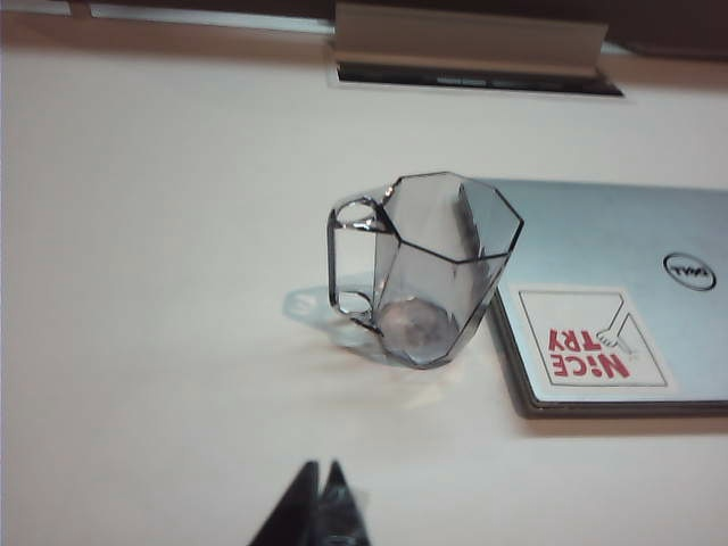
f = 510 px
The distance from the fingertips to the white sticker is 29.5 cm.
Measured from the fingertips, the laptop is 32.4 cm away.
